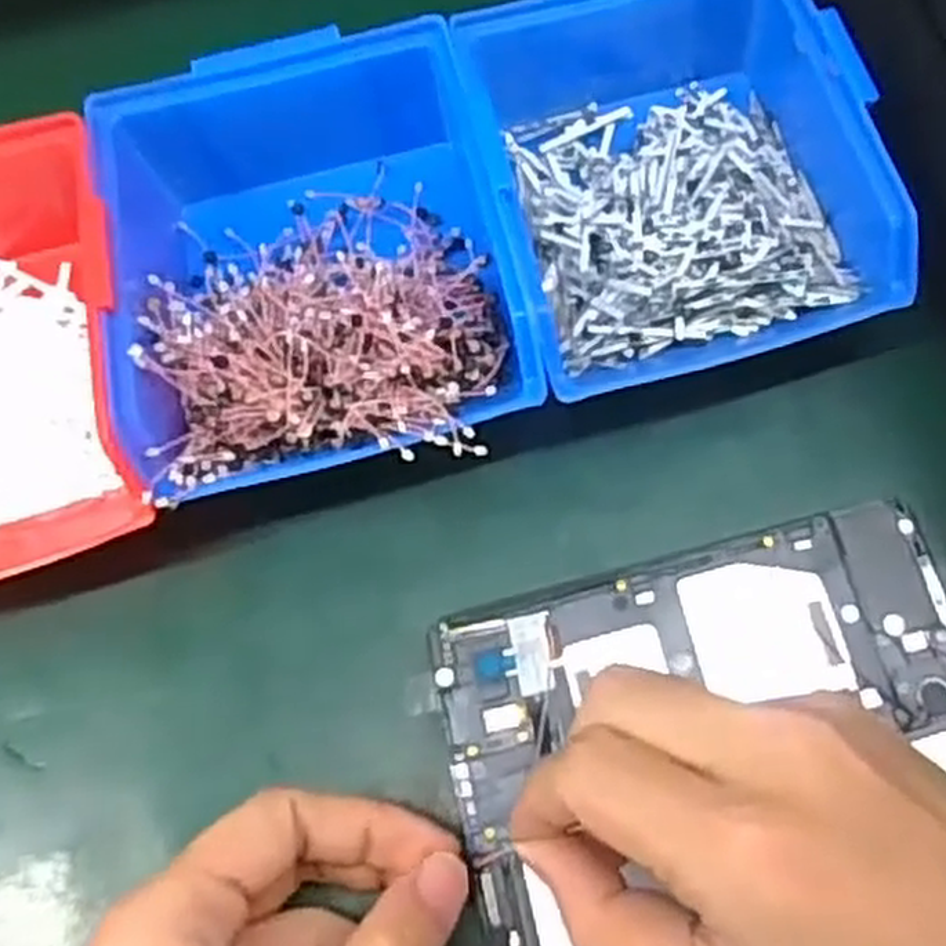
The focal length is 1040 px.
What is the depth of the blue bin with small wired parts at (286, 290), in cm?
34.7
